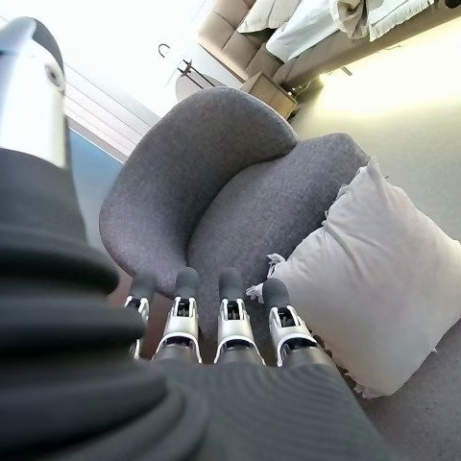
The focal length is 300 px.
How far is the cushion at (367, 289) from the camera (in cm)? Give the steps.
Actual span ≈ 32.9 cm
Edges: (322, 338), (431, 220)
Span in pixels = sqrt((431 - 322)^2 + (338 - 220)^2) = 161 px
Depth = focal length * actual span / span in pixels = 300 * 32.9 / 161 = 61.3 cm
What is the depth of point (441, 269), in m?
0.594
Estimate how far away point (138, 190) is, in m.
1.211
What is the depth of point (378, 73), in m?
1.463
